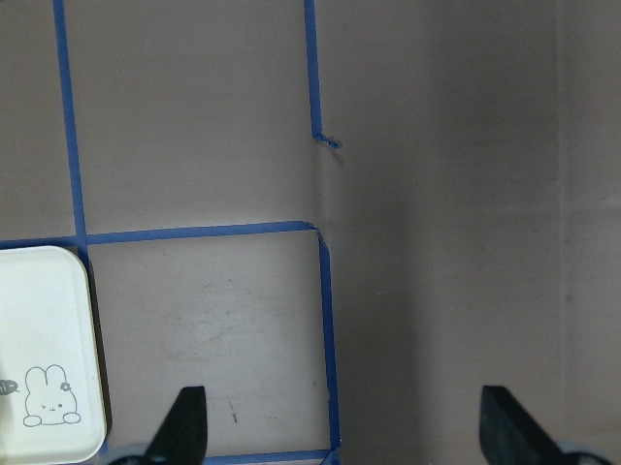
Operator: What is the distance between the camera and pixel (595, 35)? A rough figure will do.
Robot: 44 cm
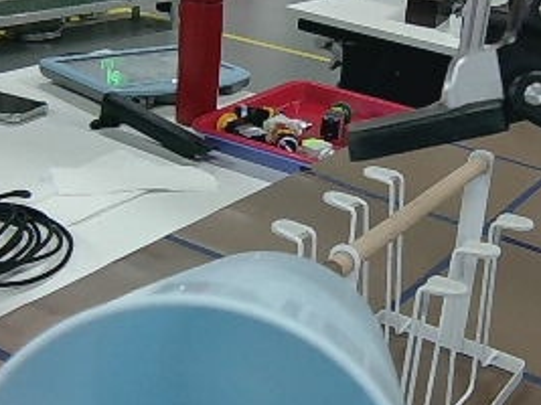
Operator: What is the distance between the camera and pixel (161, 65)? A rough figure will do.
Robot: 160 cm
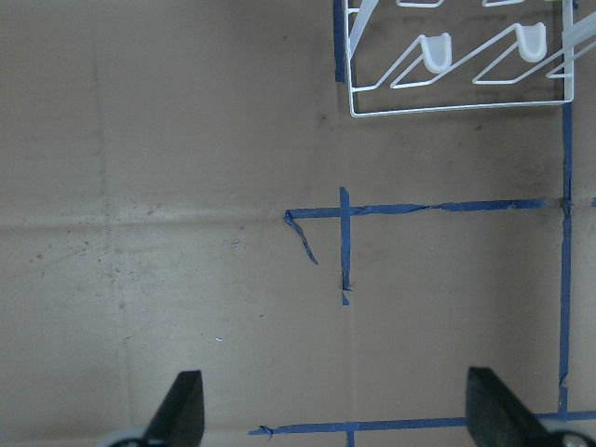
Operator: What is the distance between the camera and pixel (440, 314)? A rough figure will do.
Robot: 47 cm
